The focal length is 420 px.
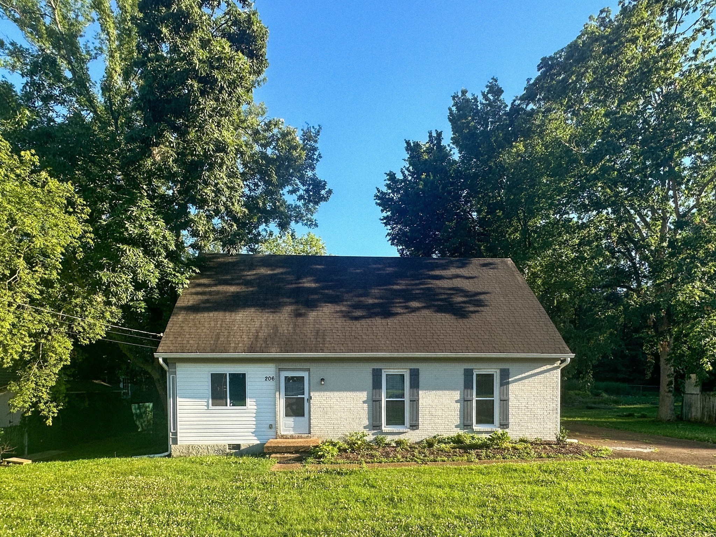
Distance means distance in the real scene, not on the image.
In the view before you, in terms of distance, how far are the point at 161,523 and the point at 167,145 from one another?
11135 millimetres

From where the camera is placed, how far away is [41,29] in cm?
1695

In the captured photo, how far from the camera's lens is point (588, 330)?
20422 millimetres

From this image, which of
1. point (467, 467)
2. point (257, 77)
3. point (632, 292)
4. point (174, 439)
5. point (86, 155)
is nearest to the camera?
point (467, 467)

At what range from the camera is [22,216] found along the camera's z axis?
33.7 feet

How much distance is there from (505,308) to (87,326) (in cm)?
1279

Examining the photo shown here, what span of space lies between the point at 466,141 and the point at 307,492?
2153 centimetres

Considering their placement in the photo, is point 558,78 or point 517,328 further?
point 558,78

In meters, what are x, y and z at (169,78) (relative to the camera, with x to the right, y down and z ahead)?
(-5.81, -5.83, 12.88)

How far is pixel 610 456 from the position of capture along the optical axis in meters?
10.8

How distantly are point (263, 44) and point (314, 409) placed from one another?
44.0 feet

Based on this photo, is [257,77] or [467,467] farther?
[257,77]

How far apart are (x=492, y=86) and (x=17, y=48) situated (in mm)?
22598

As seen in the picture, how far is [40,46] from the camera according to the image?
17.2 meters

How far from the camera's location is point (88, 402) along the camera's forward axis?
17594 mm

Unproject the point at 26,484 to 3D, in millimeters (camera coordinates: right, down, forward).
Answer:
(-6803, 4434, 8602)

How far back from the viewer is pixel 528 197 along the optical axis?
69.3ft

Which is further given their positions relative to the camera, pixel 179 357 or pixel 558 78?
pixel 558 78

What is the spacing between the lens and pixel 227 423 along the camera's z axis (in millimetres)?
11625

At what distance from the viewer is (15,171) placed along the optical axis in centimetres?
1094

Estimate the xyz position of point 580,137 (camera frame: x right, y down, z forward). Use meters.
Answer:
(10.36, -6.10, 19.47)

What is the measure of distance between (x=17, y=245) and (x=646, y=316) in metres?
24.2

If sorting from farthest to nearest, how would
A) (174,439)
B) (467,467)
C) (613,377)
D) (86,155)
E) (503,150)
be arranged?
(613,377) → (503,150) → (86,155) → (174,439) → (467,467)
